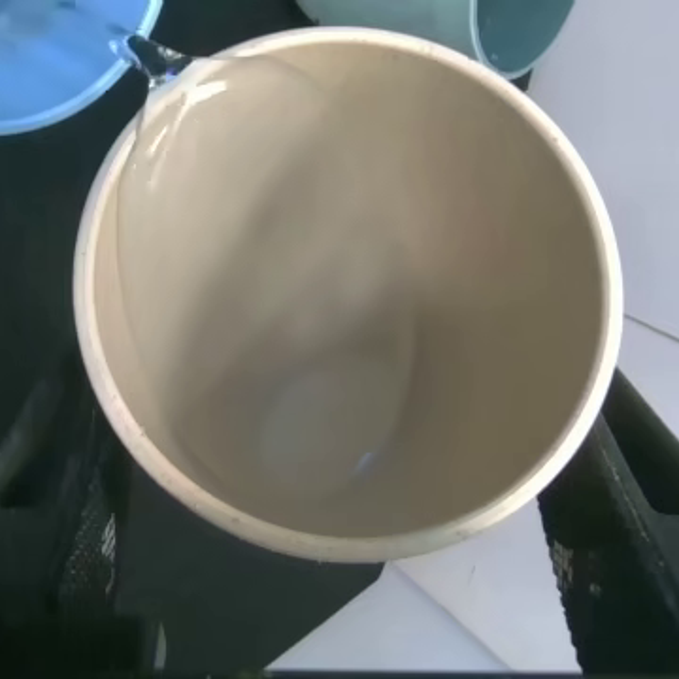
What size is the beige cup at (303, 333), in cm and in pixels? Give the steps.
Real size: about 7.2 cm
Opposite edges: (141, 463), (557, 131)
Size in pixels = sqrt((557 - 141)^2 + (463 - 131)^2) = 532 px
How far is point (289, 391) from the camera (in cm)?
12.7
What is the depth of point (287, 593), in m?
0.569
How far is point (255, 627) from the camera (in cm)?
55.4
